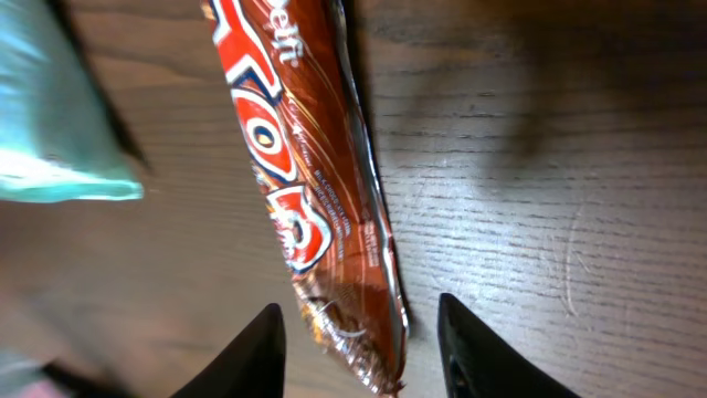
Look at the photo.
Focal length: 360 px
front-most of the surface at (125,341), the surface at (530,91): The surface at (530,91).
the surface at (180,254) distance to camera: 8.1 inches.
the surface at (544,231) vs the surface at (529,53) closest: The surface at (529,53).
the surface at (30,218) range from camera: 11.2 inches.
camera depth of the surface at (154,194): 7.4 inches.
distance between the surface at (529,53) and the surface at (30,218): 14.3 inches.
